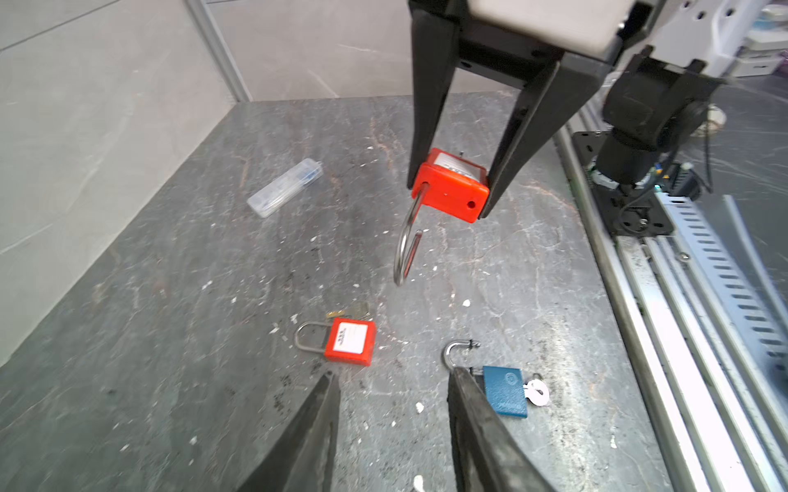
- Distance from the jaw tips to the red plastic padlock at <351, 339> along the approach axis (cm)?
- The gripper's remaining advance to be level with the red plastic padlock at <351, 339> is 14.8 centimetres.
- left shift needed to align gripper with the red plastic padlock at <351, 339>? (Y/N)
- Y
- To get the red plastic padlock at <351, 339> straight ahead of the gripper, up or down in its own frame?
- In the tool frame, the vertical direction toward the red plastic padlock at <351, 339> is down.
